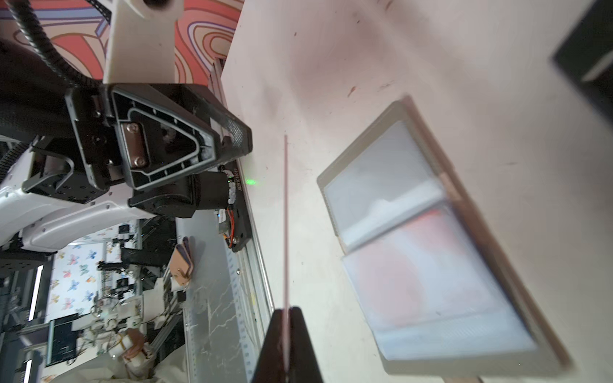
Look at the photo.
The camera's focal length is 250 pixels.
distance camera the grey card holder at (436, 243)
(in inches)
6.2 in
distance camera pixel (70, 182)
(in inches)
9.5 in
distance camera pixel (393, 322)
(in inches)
7.1 in
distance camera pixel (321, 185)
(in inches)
9.8 in
